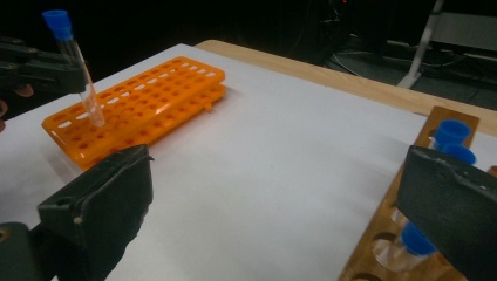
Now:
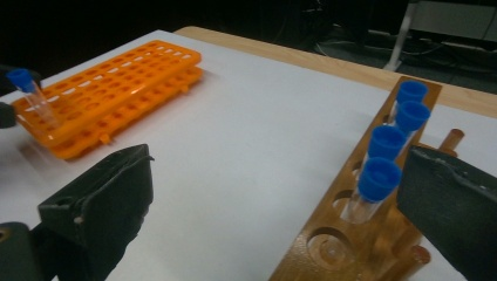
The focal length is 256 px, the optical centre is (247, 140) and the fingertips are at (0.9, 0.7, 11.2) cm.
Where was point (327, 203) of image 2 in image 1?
[365, 245]
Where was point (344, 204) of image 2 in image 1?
[384, 247]
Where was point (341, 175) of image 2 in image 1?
[378, 214]
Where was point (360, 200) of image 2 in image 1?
[403, 248]
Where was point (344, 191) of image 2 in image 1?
[383, 233]
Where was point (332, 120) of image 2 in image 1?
[357, 143]
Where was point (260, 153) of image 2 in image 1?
[285, 177]
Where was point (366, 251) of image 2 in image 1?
out of view
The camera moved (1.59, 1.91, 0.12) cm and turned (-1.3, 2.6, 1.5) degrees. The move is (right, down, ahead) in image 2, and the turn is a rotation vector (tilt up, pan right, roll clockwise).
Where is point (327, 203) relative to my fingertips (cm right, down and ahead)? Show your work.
Match in image 1: (365, 245)
Lens distortion: small
With the camera's turn undone = (365, 245) rotated by (1.3, -2.6, -1.5) degrees = (353, 233)
Shift in y = 233 − 203 = 30 px
Pixels from centre = 233 − 140 = 93 px
Depth = (focal length × move down − pixels from centre × move ahead) ÷ shift = (256 × 1.91 − 93 × 0.12) ÷ 30 = (488.96 − 11.16) ÷ 30 = 477.8 ÷ 30 = 15.9 cm
Right of the camera = (x − centre x) × depth ÷ focal length = (327 − 247) × 15.9 ÷ 256 = 5.0 cm
Down from the camera = (y − centre y) × depth ÷ focal length = (203 − 140) × 15.9 ÷ 256 = 3.9 cm
Offset = (right, down, depth) − fingertips = (5.0, 3.9, 15.9) − (0.9, 0.7, 11.2) = (4.1, 3.2, 4.7) cm
Between the fingers? no
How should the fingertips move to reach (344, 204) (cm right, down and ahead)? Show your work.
Match in image 1: (384, 247)
Lens distortion: small
With the camera's turn undone = (384, 247) rotated by (1.3, -2.6, -1.5) degrees = (371, 235)
Shift in y = 235 − 204 = 31 px
Pixels from centre = 235 − 140 = 95 px
Depth = (focal length × move down − pixels from centre × move ahead) ÷ shift = (256 × 1.91 − 95 × 0.12) ÷ 31 = (488.96 − 11.4) ÷ 31 = 477.56 ÷ 31 = 15.4 cm
Right of the camera = (x − centre x) × depth ÷ focal length = (344 − 247) × 15.4 ÷ 256 = 5.8 cm
Down from the camera = (y − centre y) × depth ÷ focal length = (204 − 140) × 15.4 ÷ 256 = 3.9 cm
Offset = (right, down, depth) − fingertips = (5.8, 3.9, 15.4) − (0.9, 0.7, 11.2) = (4.9, 3.2, 4.2) cm
Between the fingers? no
